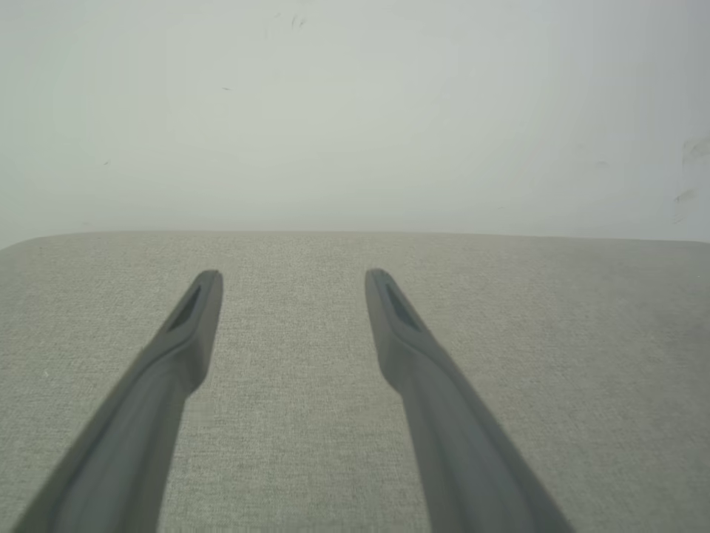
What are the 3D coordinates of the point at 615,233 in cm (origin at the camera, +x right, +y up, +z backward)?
(49.8, 6.5, -75.4)

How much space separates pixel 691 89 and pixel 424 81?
445 millimetres

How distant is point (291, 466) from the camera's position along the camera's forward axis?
20.8cm

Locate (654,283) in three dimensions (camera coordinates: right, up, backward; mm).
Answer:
(324, -18, -430)

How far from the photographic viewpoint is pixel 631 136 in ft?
2.139

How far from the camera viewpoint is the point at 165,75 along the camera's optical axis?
50.4 cm

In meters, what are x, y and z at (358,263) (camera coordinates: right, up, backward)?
(0.003, 0.005, -0.408)

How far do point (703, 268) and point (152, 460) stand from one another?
2.008ft

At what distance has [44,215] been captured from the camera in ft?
1.942

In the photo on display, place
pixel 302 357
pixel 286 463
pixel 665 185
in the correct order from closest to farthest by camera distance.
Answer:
pixel 286 463
pixel 302 357
pixel 665 185

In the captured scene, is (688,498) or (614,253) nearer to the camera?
(688,498)

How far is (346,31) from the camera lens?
51.1 cm

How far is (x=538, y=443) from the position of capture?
242mm

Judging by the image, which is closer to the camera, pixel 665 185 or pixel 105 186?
pixel 105 186

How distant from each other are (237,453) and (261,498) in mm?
30

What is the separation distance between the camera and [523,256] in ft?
1.502

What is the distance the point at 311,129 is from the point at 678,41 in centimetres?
57.9

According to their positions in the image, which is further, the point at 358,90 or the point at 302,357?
the point at 358,90

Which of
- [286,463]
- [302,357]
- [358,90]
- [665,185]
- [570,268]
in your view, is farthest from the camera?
[665,185]

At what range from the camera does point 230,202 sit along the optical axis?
0.622 metres

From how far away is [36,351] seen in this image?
25.2 centimetres

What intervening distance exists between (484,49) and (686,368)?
47.3 centimetres
